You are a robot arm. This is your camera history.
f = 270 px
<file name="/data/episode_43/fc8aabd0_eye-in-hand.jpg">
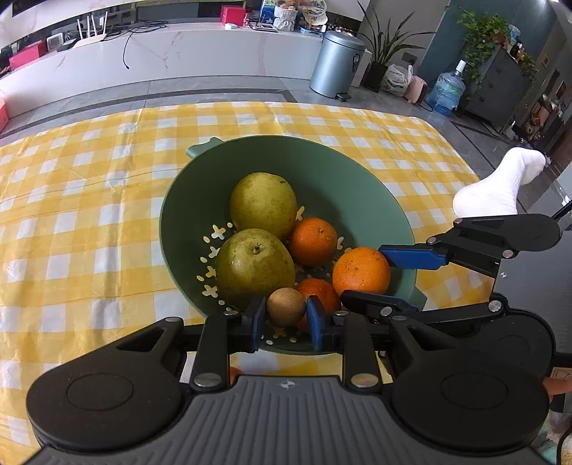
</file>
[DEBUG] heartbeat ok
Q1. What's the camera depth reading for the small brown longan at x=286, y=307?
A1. 14.1 cm.

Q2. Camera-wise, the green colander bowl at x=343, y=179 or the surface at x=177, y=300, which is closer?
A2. The surface at x=177, y=300.

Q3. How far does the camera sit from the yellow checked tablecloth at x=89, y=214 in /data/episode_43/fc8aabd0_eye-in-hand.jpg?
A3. 23.5 cm.

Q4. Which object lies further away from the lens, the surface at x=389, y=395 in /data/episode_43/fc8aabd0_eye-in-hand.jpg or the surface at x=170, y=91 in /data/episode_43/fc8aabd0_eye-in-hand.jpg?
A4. The surface at x=170, y=91 in /data/episode_43/fc8aabd0_eye-in-hand.jpg.

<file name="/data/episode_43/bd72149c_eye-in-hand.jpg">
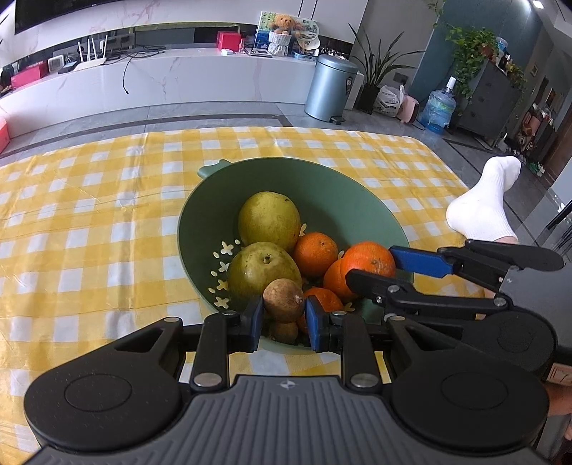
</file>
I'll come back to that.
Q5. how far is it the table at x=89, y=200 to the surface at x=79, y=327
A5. 17.5 cm.

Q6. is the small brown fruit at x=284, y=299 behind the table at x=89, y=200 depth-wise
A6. Nope.

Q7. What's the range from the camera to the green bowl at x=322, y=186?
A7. 28.5 cm.

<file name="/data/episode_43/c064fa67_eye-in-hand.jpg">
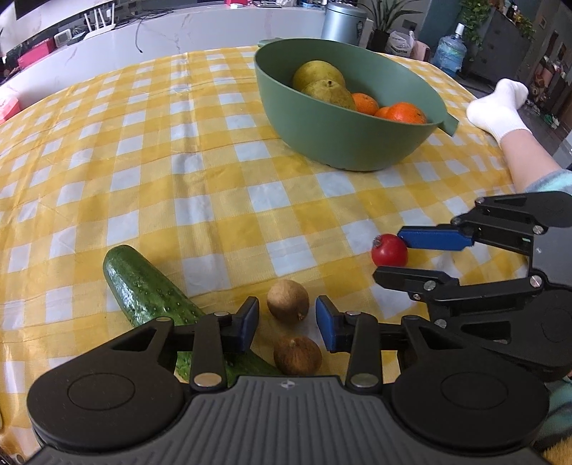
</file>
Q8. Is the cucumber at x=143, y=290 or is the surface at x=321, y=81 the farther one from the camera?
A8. The surface at x=321, y=81.

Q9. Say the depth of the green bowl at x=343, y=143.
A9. 19.8 cm.

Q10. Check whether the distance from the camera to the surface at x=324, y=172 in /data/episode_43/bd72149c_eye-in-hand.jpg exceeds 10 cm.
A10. Yep.

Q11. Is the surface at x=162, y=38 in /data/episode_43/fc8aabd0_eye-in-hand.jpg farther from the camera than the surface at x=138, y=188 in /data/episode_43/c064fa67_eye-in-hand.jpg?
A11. Yep.

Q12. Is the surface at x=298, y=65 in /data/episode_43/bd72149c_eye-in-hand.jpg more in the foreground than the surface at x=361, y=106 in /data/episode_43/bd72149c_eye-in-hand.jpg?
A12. Yep.

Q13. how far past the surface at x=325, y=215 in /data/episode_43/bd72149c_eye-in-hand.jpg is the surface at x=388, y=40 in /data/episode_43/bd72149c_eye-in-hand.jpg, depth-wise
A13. 129.9 cm.

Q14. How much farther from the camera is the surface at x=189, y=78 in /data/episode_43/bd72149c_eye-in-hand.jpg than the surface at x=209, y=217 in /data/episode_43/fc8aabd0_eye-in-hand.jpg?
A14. 102.4 cm.

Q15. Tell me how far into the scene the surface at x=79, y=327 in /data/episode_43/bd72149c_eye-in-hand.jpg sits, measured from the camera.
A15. 18.1 cm.

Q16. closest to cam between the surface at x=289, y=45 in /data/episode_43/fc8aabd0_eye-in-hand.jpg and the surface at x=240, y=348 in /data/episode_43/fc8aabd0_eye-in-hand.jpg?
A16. The surface at x=240, y=348 in /data/episode_43/fc8aabd0_eye-in-hand.jpg.

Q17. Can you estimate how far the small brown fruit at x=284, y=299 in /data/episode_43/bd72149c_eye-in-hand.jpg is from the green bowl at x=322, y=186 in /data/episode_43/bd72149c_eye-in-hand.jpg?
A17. 17.4 cm.

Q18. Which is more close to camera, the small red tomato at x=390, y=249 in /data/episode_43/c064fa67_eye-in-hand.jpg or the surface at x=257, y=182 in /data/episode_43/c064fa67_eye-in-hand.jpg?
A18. The small red tomato at x=390, y=249 in /data/episode_43/c064fa67_eye-in-hand.jpg.

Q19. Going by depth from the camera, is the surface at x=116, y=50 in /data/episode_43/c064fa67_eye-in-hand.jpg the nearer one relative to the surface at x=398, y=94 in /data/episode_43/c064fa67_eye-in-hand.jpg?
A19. Nope.

